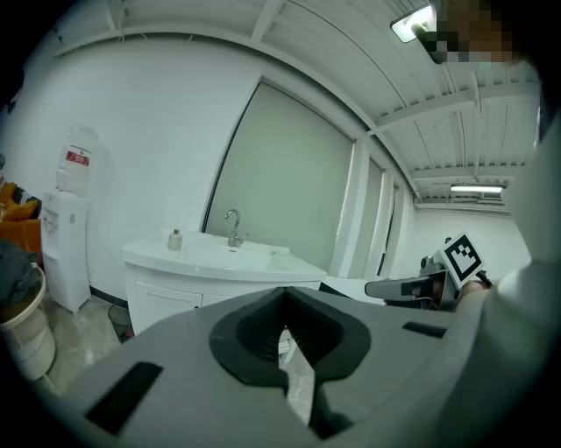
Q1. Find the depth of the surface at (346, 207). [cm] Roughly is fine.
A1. It's roughly 175 cm from the lens.

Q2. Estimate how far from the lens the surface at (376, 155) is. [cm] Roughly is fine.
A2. Estimated at 195 cm.

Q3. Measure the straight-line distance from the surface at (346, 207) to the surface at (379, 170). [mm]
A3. Best guess: 1472 mm.

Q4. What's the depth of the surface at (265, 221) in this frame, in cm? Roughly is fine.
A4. Depth: 127 cm.

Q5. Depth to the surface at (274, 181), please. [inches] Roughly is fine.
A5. Maybe 50 in.

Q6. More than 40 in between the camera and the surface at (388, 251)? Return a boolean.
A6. true

